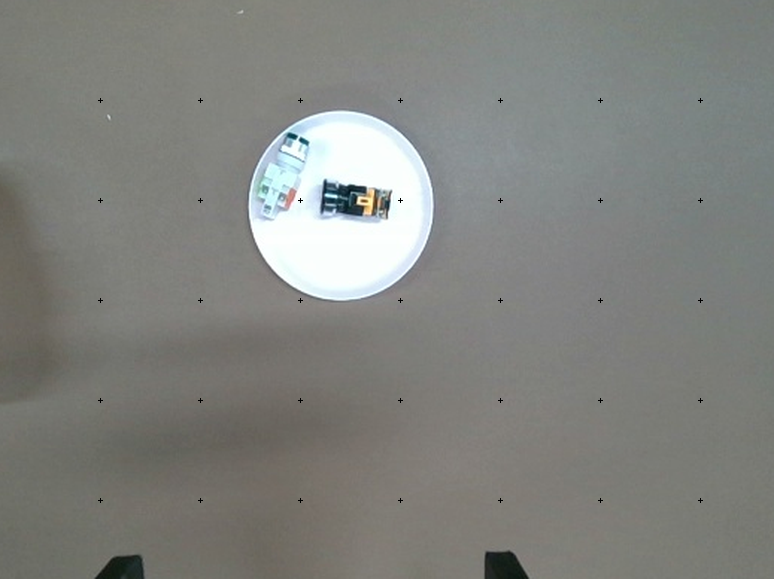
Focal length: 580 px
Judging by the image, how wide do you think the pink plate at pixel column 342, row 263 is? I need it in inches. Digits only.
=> 7
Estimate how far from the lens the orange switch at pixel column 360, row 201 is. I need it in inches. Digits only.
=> 22
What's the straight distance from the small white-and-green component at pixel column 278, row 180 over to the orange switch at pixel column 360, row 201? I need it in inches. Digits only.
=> 3
